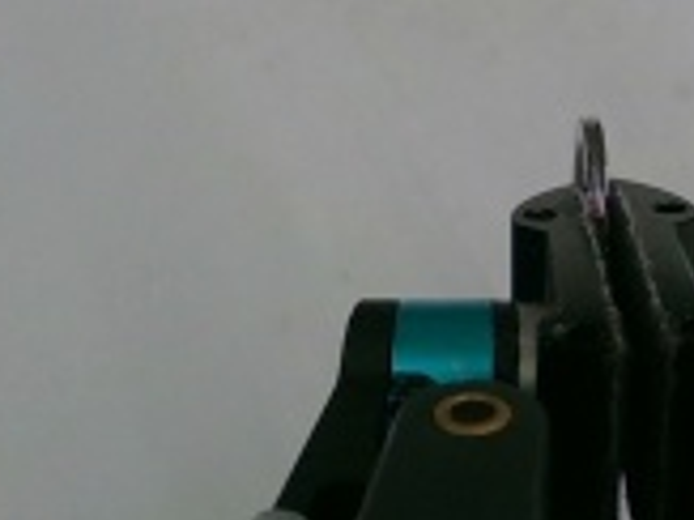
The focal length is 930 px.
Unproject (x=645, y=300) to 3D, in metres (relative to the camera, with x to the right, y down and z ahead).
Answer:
(0.028, 0.004, 0.083)

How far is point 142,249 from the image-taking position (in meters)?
0.202

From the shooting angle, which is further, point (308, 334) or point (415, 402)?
point (308, 334)

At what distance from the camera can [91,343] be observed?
194 millimetres

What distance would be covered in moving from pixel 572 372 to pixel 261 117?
5.60 inches

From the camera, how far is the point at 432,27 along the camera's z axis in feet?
0.687

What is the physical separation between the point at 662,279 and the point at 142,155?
0.499 ft

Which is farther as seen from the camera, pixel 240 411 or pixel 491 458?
pixel 240 411

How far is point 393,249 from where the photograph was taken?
0.606 feet

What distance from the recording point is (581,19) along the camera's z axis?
0.653 feet

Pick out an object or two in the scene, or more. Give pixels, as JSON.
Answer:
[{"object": "ring", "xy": [593, 159]}]

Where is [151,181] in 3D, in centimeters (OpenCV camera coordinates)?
(-4.1, -1.7, 21.0)

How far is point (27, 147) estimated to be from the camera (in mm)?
226

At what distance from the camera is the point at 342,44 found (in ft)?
0.703

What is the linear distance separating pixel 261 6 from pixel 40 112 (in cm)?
5.7

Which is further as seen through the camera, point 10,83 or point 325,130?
point 10,83

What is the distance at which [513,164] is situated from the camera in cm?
18.6

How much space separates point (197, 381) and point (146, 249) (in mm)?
34
